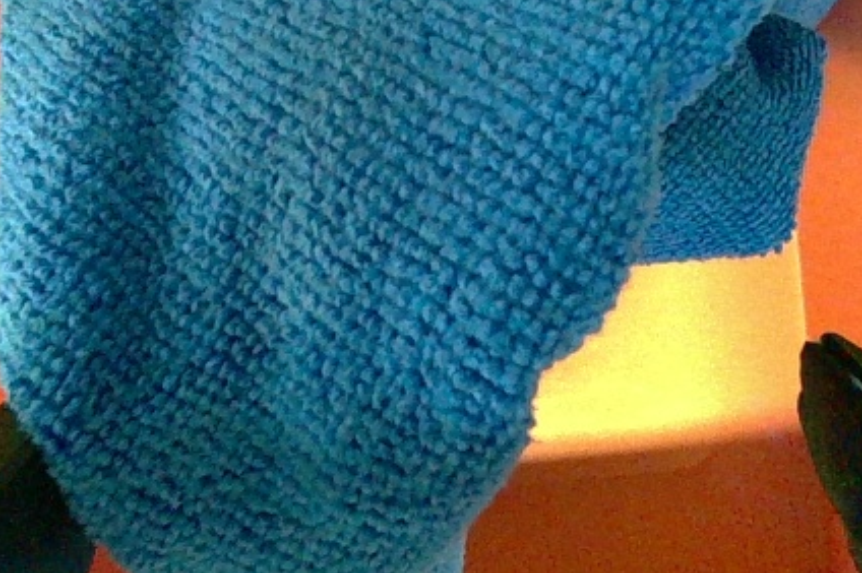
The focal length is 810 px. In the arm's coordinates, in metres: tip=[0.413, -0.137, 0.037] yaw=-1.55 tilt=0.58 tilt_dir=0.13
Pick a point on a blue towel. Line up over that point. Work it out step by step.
Blue towel: at (383, 145)
Where the gripper would land: (445, 355)
Gap right in the picture ≈ -0.007 m
Gap up in the picture ≈ 0.023 m
Picture right, in the arm's axes = (cos(yaw), sin(yaw)) = (cos(-1.55), sin(-1.55)) = (0.021, -1.000)
Picture up, in the arm's axes = (-sin(yaw), cos(yaw)) = (1.000, 0.021)
Move = gap right × picture right + gap up × picture up = -0.007 × (0.021, -1.000) + 0.023 × (1.000, 0.021) = (0.023, 0.007) m
Target = tip + move = (0.413, -0.137) + (0.023, 0.007) = (0.436, -0.130) m
Length of the move = √(0.023² + 0.007²) = 0.024 m
Already lined up (within 0.02 m)? 0.024 ≥ 0.02, so no
